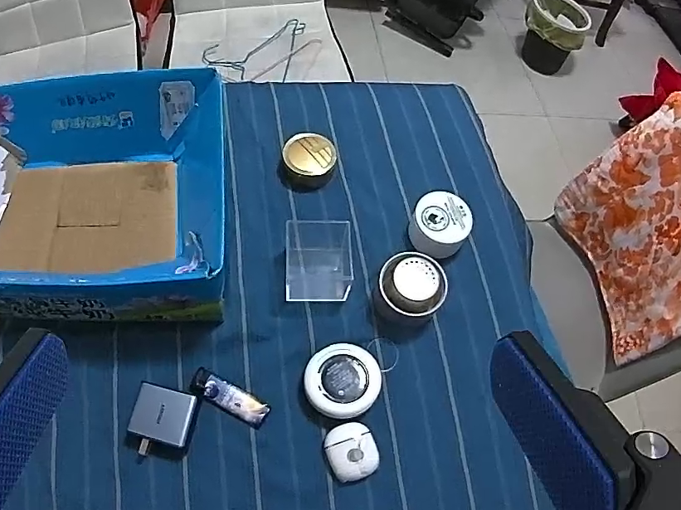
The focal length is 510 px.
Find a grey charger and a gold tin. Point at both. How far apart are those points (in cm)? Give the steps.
Grey charger: pixel (162, 415), depth ≈ 46.4 cm
Gold tin: pixel (308, 162), depth ≈ 64.1 cm
Difference in the image plane ≈ 30.0 cm
Depth difference = 64.1 - 46.4 = 17.7 cm
Total distance = sqrt(difference in the image plane^2 + depth difference^2) = sqrt(30.0^2 + 17.7^2) = 34.8 cm
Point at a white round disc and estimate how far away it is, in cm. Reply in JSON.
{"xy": [342, 380], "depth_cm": 49.7}
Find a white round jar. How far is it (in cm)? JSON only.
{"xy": [440, 222], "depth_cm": 58.3}
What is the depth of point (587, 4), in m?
1.925
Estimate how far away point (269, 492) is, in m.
0.443
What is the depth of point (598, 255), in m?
0.866
